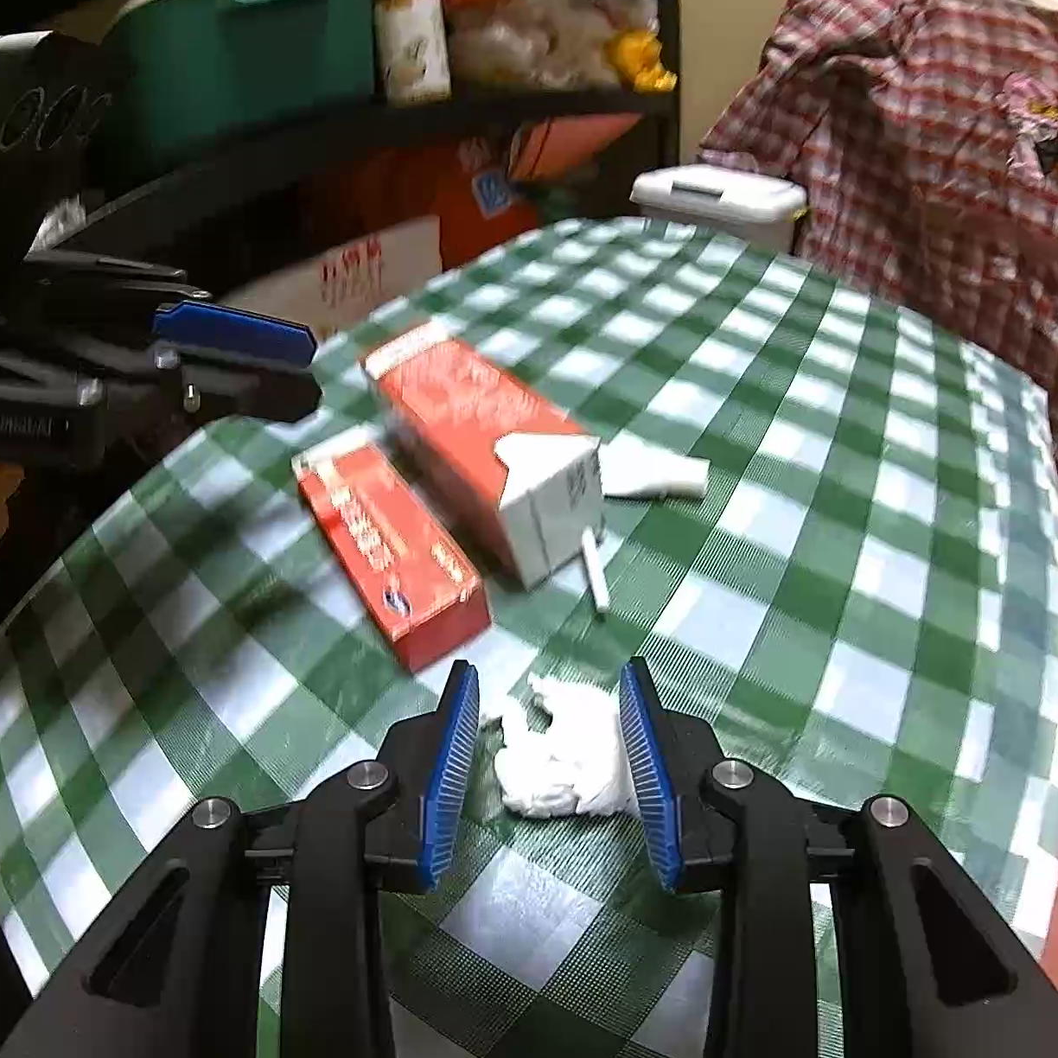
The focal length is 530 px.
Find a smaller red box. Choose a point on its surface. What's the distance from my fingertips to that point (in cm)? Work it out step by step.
Where the fingertips would meet: pixel (551, 694), depth ≈ 12.9 cm
Smaller red box: pixel (392, 551), depth ≈ 16.8 cm
Ahead = object depth - fingertip depth = 16.8 - 12.9 = 3.9 cm
Right of the fingertips ≈ -5.1 cm
Down from the fingertips ≈ -3.6 cm
Distance = √(ahead² + right² + down²) = √(3.9² + (-5.1)² + (-3.6)²) = 7.4 cm
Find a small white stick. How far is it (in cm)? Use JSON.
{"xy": [595, 574], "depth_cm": 17.6}
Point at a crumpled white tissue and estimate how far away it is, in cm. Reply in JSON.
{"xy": [565, 749], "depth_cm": 12.6}
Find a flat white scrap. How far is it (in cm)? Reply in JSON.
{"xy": [652, 478], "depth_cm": 21.3}
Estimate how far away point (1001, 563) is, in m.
0.18
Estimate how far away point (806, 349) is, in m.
0.30
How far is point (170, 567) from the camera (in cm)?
20.1
